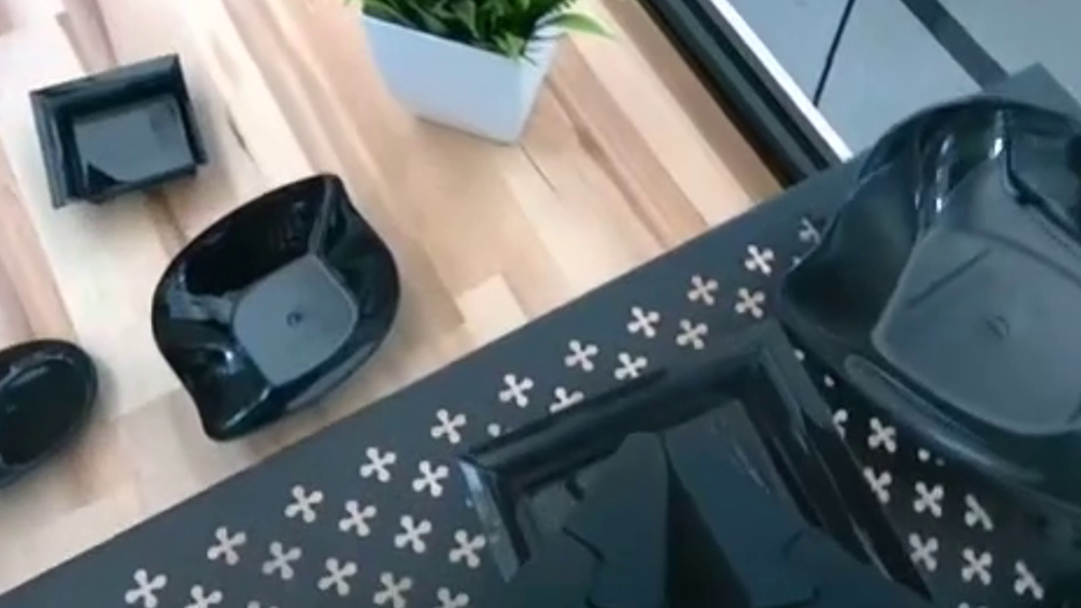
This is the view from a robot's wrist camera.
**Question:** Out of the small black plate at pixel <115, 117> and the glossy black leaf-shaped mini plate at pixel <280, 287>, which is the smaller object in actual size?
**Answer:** small black plate

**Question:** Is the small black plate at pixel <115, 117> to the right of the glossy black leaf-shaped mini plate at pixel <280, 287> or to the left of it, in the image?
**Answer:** left

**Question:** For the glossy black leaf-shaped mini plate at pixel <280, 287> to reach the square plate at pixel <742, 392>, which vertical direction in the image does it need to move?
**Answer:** down

